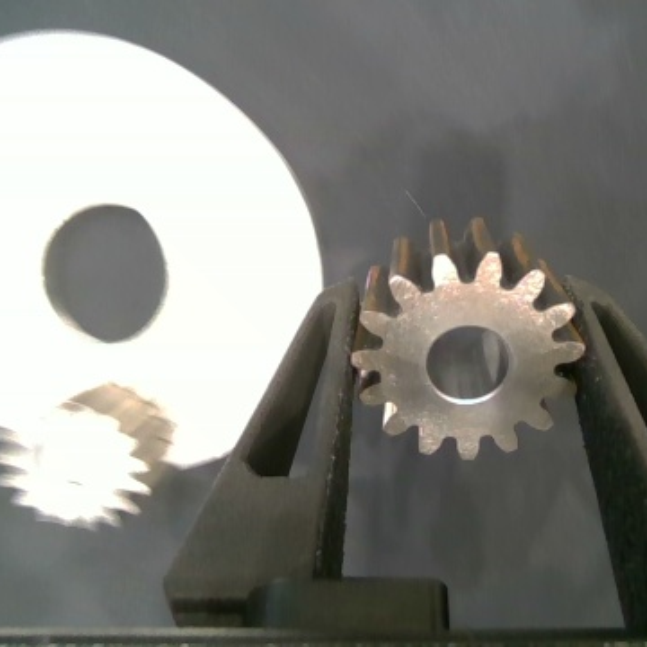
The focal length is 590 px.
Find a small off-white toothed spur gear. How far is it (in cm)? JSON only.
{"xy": [489, 308], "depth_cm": 9.8}
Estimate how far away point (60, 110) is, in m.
0.17
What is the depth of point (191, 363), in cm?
19.1
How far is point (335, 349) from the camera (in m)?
0.10
